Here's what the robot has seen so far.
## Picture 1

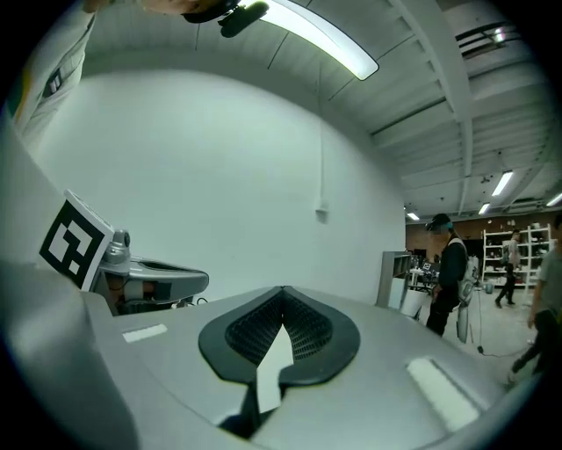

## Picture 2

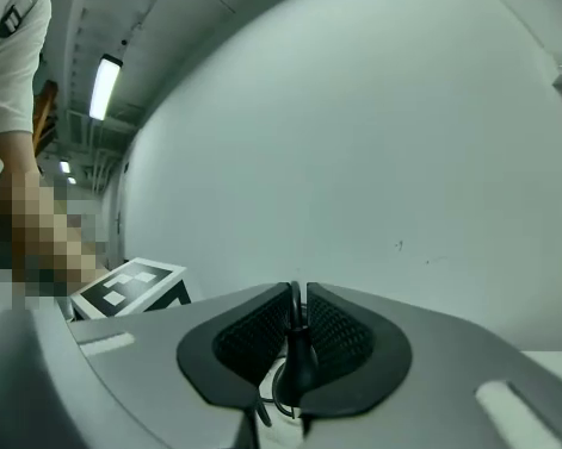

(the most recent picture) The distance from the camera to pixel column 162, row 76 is 135.4 cm.
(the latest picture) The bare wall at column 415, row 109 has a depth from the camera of 28.1 cm.
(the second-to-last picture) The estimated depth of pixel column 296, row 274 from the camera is 77.9 cm.
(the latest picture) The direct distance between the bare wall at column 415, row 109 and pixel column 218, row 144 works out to 68.3 cm.
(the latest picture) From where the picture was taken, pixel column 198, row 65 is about 91.8 cm away.
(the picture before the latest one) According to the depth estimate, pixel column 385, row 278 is 119.5 cm from the camera.
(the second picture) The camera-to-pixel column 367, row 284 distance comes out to 36.5 cm.
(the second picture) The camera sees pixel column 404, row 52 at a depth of 26.7 cm.
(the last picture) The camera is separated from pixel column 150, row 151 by 123.5 cm.
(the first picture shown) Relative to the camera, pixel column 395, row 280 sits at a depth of 111.3 cm.
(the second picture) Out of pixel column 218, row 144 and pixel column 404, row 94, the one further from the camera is pixel column 218, row 144.
